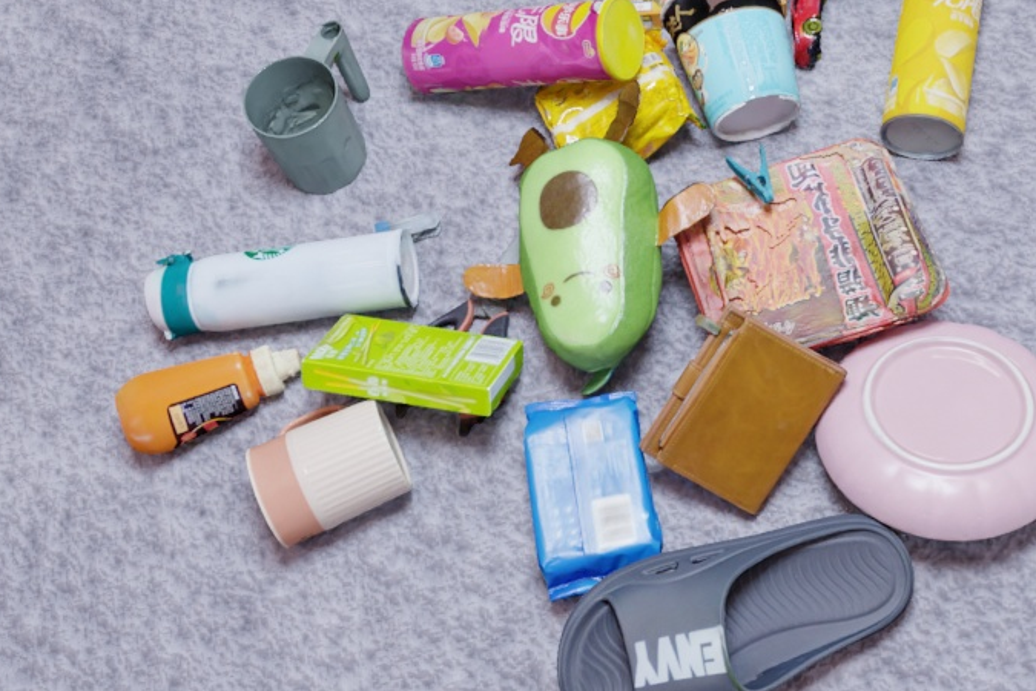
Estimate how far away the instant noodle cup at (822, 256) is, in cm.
111.7
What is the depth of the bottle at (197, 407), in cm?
115.3
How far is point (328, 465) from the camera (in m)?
1.06
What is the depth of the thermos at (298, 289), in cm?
118.4
